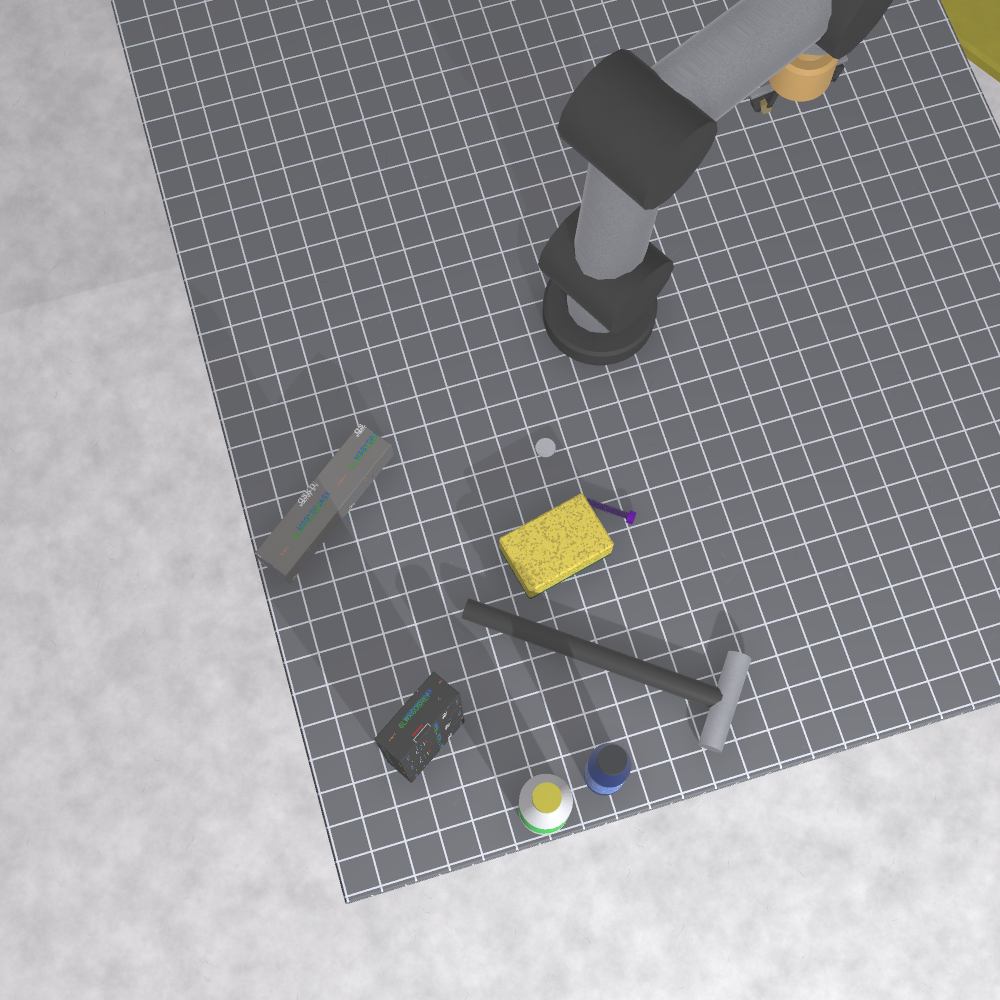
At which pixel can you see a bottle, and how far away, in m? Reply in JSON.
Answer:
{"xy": [545, 804], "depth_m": 1.498}

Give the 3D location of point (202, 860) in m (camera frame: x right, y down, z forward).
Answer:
(-0.472, 0.573, 2.346)

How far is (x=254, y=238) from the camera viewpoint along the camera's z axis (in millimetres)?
1821

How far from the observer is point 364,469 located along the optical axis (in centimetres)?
169.0

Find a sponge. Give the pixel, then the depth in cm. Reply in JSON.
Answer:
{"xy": [555, 545], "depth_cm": 166.3}

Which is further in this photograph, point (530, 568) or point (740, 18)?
point (530, 568)

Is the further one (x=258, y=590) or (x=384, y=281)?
(x=258, y=590)

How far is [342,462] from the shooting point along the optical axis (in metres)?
1.69

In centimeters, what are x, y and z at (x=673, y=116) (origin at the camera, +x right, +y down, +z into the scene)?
(16.0, -35.4, 136.2)

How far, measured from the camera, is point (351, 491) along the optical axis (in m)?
1.68

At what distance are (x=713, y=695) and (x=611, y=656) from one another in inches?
4.71

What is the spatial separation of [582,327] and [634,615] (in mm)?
346

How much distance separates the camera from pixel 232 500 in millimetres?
2523

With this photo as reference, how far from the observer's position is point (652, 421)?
174.9cm

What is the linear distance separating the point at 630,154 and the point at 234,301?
62.0cm

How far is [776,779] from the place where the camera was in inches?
93.74

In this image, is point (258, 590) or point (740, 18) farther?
point (258, 590)

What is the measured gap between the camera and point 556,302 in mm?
1757

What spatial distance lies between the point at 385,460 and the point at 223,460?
89.2 cm
